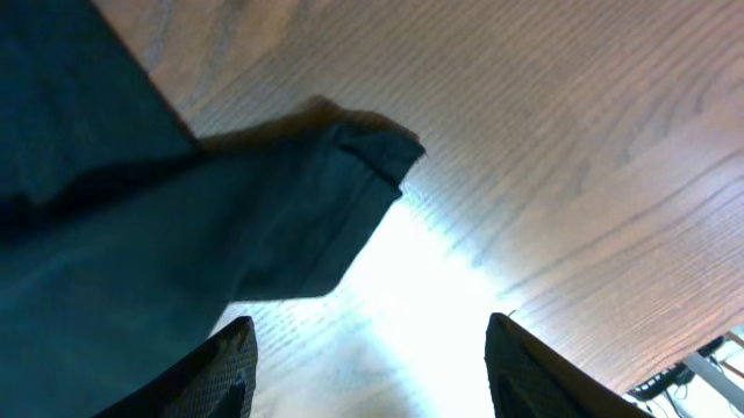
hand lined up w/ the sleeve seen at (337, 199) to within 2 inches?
yes
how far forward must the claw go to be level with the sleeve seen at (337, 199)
4.5 inches
